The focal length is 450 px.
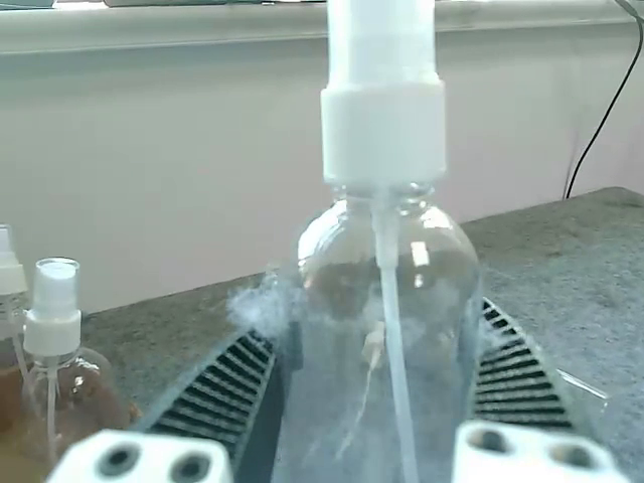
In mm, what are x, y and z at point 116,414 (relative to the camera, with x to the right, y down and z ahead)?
(-110, 92, 243)

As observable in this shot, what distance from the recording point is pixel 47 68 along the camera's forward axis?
361 mm

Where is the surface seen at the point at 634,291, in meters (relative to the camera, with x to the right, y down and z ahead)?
(0.289, 0.046, 0.422)

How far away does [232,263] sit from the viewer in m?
0.483

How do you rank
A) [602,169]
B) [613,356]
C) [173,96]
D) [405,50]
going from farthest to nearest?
[602,169]
[173,96]
[613,356]
[405,50]

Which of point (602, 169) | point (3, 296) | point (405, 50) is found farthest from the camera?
point (602, 169)

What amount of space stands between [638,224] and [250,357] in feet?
2.009

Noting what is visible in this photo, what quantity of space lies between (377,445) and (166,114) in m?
0.377

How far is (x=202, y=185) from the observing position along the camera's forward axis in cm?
44.2

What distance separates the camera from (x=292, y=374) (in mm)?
104

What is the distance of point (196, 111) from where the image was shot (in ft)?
1.369

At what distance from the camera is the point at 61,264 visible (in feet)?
0.677

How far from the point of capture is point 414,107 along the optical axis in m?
0.073

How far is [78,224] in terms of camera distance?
0.409 metres

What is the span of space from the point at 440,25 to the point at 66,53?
13.87 inches

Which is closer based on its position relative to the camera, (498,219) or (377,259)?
(377,259)

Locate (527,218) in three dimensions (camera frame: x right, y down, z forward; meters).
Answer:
(0.272, -0.031, 0.603)

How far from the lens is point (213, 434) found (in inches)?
3.35

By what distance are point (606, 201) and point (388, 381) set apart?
67.6 cm

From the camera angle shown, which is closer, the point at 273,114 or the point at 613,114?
the point at 273,114

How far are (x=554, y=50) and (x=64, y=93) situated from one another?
21.66 inches

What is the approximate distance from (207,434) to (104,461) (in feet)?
0.059

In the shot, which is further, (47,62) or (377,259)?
(47,62)
